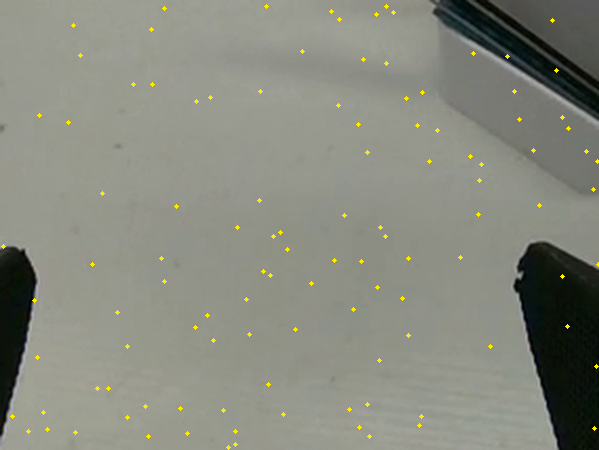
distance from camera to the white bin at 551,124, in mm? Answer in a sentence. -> Seen from the camera, the white bin at 551,124 lies at a depth of 343 mm.
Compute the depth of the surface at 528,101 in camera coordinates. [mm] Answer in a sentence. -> The surface at 528,101 sits 340 mm from the camera.
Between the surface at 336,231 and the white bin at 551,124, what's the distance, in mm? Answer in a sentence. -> distance from the surface at 336,231 to the white bin at 551,124 is roughly 111 mm
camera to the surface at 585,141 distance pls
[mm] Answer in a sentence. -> The surface at 585,141 sits 333 mm from the camera.
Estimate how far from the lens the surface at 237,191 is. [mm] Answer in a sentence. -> Along the camera's viewing axis, the surface at 237,191 is 408 mm out.
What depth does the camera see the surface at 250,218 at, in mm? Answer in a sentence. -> Relative to the camera, the surface at 250,218 sits at a depth of 403 mm.
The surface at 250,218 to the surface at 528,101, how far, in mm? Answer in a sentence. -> A string stretched from the surface at 250,218 to the surface at 528,101 would measure 143 mm.
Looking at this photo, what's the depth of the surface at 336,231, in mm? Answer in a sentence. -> The camera is separated from the surface at 336,231 by 394 mm.
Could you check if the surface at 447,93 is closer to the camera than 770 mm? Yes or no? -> yes
